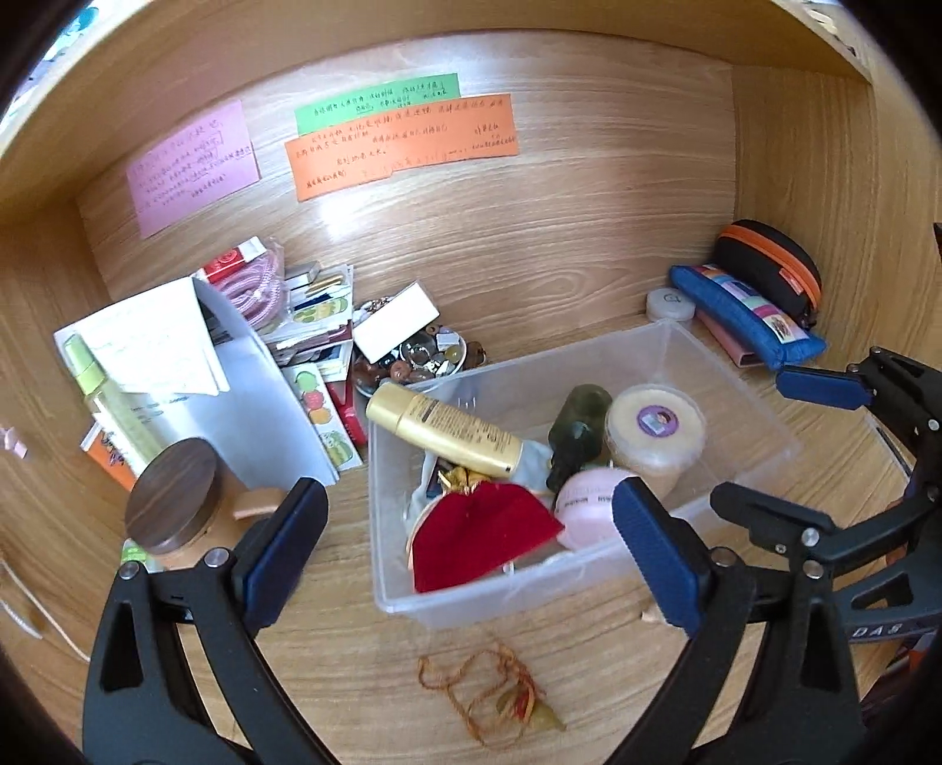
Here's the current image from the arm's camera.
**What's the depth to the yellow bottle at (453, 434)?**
Approx. 22.2 cm

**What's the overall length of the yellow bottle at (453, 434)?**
Approx. 10.2 cm

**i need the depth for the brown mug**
Approx. 14.6 cm

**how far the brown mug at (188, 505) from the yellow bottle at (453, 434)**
Approx. 16.8 cm

